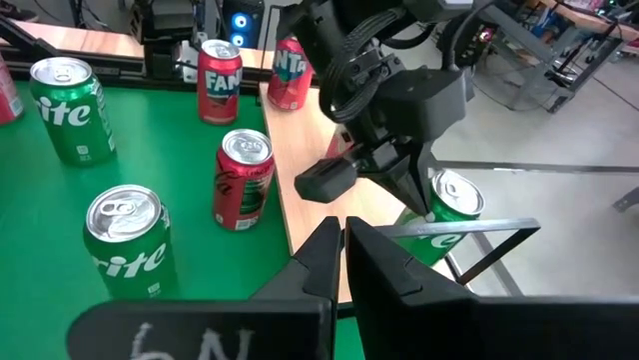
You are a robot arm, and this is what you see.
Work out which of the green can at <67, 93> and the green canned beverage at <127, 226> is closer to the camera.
Should be the green canned beverage.
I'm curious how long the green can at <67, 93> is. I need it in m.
It's about 0.127 meters long.
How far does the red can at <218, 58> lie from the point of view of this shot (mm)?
Roughly 456 millimeters from the viewpoint.
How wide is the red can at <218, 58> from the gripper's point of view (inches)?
Best guess: 2.4 inches.
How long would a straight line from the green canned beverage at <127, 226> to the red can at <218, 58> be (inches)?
11.4 inches
